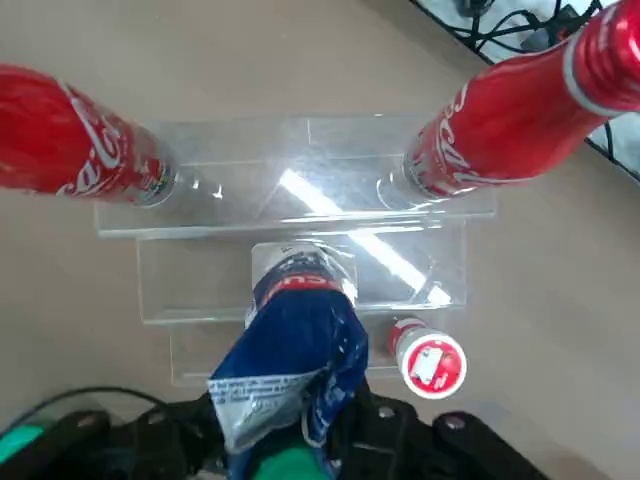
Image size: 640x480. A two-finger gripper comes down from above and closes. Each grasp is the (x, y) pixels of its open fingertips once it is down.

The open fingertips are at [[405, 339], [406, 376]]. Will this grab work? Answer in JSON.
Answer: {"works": false, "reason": "too_narrow"}

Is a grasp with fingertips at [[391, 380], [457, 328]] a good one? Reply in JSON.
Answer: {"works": true}

